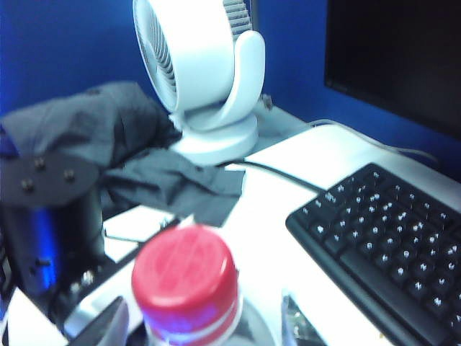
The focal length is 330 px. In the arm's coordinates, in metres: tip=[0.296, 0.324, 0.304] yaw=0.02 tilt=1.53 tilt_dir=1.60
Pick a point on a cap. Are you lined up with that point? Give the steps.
Cap: at (186, 280)
Spot straight below the gripper: (204, 299)
Offset right in the picture: about -0.002 m
Offset up in the picture: about -0.004 m
Picture right, in the arm's axes = (cos(yaw), sin(yaw)) = (cos(0.02), sin(0.02)) = (1.000, 0.020)
Picture up, in the arm's axes = (-sin(yaw), cos(yaw)) = (-0.020, 1.000)
Move = offset right * picture right + offset up * picture up = -0.002 * (1.000, 0.020) + (-0.004) * (-0.020, 1.000) = (-0.002, -0.004) m
New position = tip + move = (0.296, 0.324) + (-0.002, -0.004) = (0.294, 0.320) m
Length of the move = sqrt((-0.002)^2 + (-0.004)^2) = 0.004 m
Lined up (within 0.02 m)? 0.004 < 0.02, so yes
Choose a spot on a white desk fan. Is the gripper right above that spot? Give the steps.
White desk fan: at (201, 80)
Spot straight below the gripper: (204, 299)
Offset right in the picture: about -0.057 m
Offset up in the picture: about 0.425 m
Picture right, in the arm's axes = (cos(yaw), sin(yaw)) = (cos(0.02), sin(0.02)) = (1.000, 0.020)
Picture up, in the arm's axes = (-sin(yaw), cos(yaw)) = (-0.020, 1.000)
Move = offset right * picture right + offset up * picture up = -0.057 * (1.000, 0.020) + 0.425 * (-0.020, 1.000) = (-0.066, 0.424) m
New position = tip + move = (0.296, 0.324) + (-0.066, 0.424) = (0.230, 0.748) m
Length of the move = sqrt((-0.066)^2 + 0.424^2) = 0.429 m
Lined up (within 0.02 m)? 0.429 >= 0.02, so no
